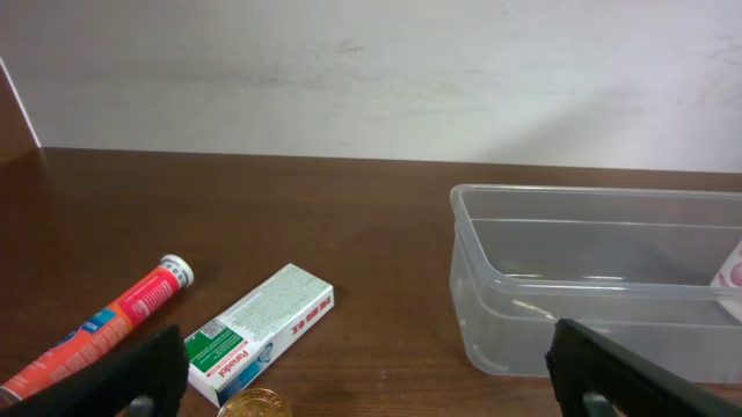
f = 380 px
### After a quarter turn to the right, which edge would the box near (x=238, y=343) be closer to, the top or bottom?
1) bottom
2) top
2

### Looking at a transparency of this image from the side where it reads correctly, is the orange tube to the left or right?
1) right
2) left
2

